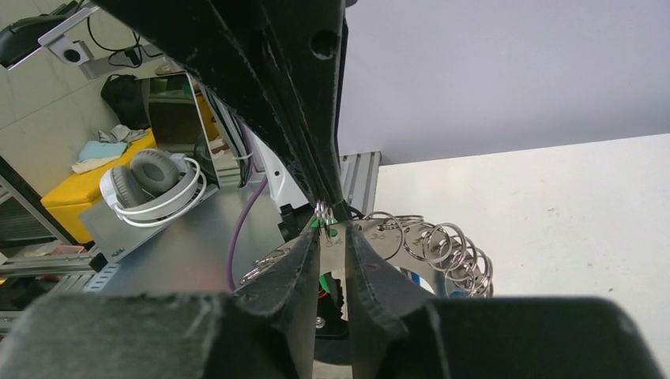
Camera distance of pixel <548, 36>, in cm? 53 centimeters
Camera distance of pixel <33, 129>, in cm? 210 centimeters
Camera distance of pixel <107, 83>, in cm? 250 centimeters
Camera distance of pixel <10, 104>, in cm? 199 centimeters
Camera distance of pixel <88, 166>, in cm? 227 centimeters
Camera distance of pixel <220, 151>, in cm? 75 centimeters
